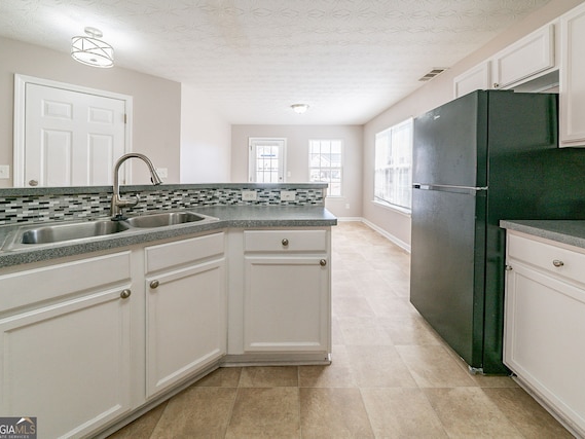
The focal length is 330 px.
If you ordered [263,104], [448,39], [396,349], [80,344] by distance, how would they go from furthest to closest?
[263,104], [448,39], [396,349], [80,344]

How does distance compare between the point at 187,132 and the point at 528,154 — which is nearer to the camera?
the point at 528,154

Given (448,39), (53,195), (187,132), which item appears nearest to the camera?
(53,195)

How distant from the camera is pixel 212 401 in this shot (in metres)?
1.61

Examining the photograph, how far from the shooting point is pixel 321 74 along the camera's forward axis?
162 inches

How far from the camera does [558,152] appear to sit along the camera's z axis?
173 cm

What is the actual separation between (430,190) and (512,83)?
3.20ft

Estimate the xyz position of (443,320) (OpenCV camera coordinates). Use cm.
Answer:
(97, 65, 212)

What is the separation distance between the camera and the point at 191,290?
163cm

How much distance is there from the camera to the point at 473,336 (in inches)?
70.8

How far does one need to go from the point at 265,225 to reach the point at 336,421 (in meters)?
0.97

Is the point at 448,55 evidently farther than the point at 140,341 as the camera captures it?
Yes

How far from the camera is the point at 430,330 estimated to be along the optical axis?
7.86 feet

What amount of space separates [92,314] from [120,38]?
2.96m

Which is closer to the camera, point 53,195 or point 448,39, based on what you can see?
point 53,195

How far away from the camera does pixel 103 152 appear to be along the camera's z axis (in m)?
3.91

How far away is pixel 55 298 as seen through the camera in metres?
1.15

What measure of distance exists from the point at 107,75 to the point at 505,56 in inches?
159

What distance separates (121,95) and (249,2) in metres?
2.35

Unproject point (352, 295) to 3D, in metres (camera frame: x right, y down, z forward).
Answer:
(0.57, 0.72, 3.15)

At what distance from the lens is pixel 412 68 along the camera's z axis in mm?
3850

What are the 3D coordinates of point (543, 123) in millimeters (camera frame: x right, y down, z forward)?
(1324, -504, 1729)

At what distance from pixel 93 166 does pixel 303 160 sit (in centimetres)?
515
